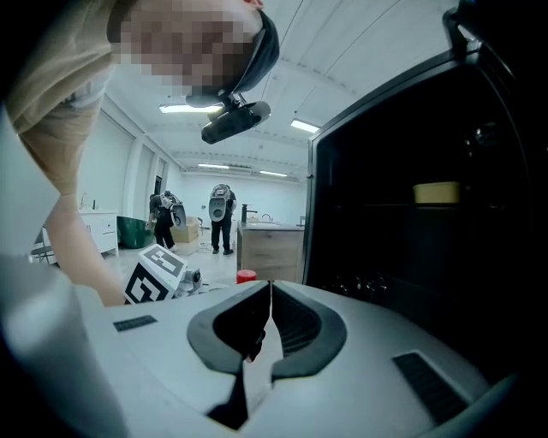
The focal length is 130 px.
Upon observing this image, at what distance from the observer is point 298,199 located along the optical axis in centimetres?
450.6

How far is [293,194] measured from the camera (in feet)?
14.734

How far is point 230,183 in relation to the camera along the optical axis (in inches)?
167.93

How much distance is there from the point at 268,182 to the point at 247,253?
3.845 metres

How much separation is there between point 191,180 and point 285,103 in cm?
399.8

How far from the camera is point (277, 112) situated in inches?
80.14

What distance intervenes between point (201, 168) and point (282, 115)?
3463mm

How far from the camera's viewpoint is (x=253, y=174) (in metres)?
4.334

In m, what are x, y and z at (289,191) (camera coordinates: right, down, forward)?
(0.567, -0.904, 4.478)

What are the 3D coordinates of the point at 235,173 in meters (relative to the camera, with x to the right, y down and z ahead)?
(-1.318, -1.518, 4.269)

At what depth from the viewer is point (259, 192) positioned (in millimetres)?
4356

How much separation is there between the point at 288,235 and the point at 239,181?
152.28 inches

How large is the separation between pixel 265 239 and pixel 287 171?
3708 mm

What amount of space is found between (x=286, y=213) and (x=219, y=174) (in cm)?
272.5

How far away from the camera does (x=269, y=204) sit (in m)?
4.388

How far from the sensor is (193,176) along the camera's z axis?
4.136 metres

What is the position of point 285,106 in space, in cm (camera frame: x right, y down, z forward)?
(20.8, -194.6, 186.2)

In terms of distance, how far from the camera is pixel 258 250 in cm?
84.5
